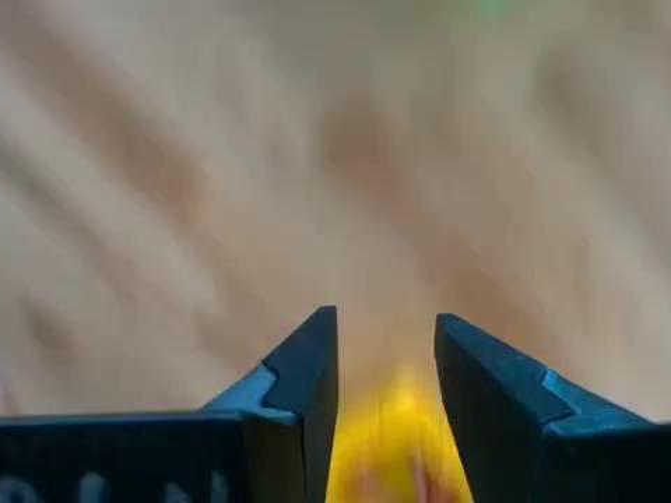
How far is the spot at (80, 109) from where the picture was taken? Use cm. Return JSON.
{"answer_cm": 22.5}

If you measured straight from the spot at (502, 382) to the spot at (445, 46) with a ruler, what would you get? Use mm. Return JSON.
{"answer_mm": 161}

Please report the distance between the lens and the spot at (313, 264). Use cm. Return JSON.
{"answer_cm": 23.6}

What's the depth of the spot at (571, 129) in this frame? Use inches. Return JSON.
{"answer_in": 7.6}

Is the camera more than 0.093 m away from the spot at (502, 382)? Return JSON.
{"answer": false}

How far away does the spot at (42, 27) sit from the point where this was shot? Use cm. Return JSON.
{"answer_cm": 21.3}

